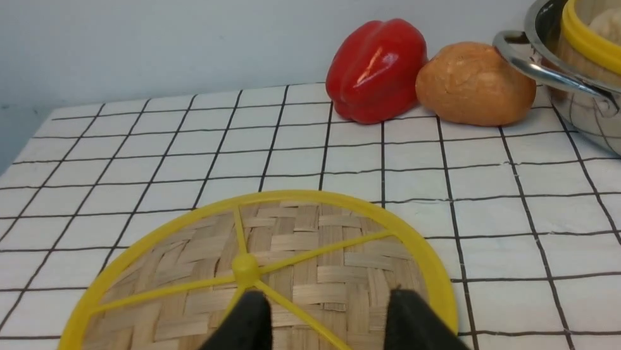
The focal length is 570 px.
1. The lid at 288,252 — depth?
Its depth is about 330mm.
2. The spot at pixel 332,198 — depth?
Its depth is about 373mm.
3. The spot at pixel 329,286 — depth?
Its depth is about 303mm.
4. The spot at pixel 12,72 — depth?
Its depth is about 541mm.
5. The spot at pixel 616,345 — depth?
Its depth is about 277mm.
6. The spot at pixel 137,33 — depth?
Its depth is about 517mm.
